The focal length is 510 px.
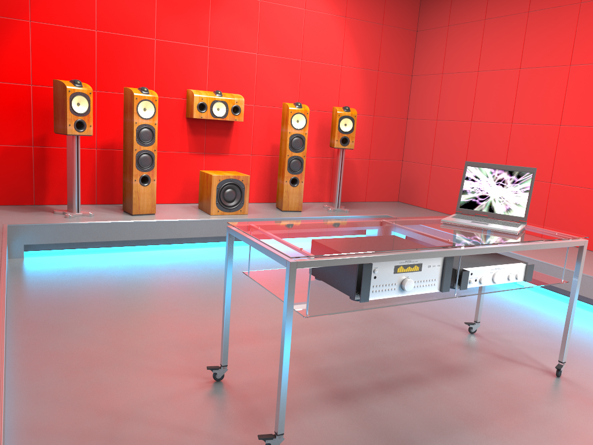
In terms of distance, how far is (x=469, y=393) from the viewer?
225 centimetres

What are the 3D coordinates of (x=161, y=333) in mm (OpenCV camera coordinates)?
(-688, 567, 2626)

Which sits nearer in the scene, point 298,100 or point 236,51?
point 236,51

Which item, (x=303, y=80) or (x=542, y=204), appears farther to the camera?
(x=303, y=80)

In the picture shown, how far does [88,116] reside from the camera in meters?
3.99

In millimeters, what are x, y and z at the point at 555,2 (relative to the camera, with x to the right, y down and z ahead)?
(2239, -1908, 4447)

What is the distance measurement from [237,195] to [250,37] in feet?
5.29

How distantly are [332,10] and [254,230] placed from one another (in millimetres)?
4134

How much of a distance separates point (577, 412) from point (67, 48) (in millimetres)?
4380

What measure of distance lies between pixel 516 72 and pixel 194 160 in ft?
10.4

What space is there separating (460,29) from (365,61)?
1.04 m

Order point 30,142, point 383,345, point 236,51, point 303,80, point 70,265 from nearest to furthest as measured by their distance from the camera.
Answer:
point 383,345 < point 70,265 < point 30,142 < point 236,51 < point 303,80

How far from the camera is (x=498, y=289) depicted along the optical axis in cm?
216

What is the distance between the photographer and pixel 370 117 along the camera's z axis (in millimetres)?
5886

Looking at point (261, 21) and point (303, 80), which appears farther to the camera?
point (303, 80)

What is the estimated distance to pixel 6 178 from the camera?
4.27m

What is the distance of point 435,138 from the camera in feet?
18.8

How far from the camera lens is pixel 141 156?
13.8 feet

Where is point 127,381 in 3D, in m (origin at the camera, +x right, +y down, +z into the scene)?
(-0.70, 0.66, 2.13)

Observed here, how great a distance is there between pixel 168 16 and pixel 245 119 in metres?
1.17

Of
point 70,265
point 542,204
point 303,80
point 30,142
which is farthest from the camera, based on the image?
point 303,80

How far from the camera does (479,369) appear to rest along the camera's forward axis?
8.16 feet

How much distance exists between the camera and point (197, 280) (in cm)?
352
